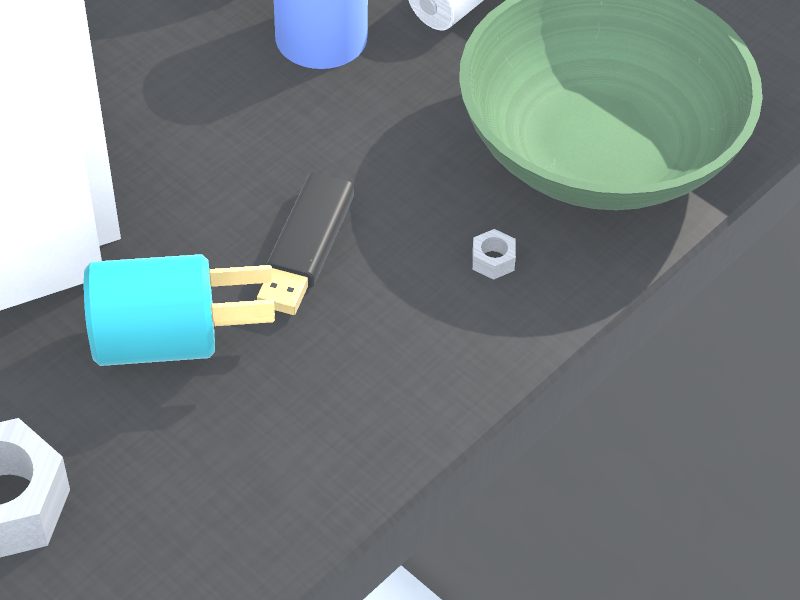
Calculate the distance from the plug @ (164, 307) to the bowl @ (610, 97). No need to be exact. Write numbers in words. Eighteen centimetres.
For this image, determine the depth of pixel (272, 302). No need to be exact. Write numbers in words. Fifty-two centimetres.
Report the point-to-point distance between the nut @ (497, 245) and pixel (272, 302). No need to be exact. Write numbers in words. Eight centimetres.
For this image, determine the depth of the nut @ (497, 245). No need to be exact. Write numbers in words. Fifty-seven centimetres.
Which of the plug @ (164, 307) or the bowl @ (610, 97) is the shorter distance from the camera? The plug.
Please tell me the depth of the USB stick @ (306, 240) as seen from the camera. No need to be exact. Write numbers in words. Fifty-six centimetres.
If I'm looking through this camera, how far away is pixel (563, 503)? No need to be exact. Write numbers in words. One hundred twenty-nine centimetres.
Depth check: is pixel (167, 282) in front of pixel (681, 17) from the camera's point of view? Yes.
